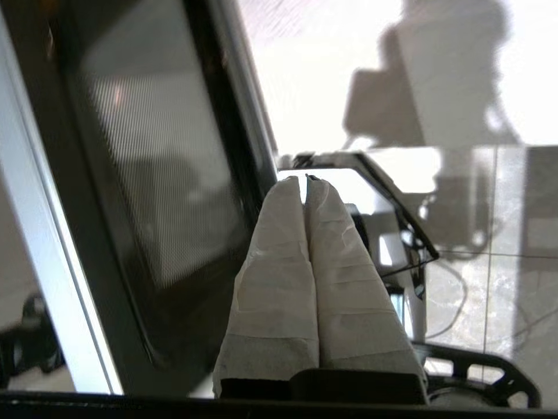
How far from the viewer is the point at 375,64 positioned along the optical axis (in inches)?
14.71

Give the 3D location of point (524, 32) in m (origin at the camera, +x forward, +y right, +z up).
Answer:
(0.328, 0.211, 0.152)

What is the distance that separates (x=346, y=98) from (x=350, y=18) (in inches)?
2.99

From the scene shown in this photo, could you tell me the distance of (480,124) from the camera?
352 millimetres

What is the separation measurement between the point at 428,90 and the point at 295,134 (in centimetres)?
13.8

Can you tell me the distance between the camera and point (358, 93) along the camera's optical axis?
384 mm

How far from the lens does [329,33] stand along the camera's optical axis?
0.382 m

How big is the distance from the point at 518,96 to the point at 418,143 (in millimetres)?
91

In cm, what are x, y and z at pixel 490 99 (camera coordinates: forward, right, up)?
(34.6, 19.2, 10.0)

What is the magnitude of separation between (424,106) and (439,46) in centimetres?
5.4

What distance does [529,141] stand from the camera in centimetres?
34.2

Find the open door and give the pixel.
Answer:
[143,192]

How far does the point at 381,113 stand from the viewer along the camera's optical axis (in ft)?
1.248

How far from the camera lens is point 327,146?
0.405 meters

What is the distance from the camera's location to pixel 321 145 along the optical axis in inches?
16.01
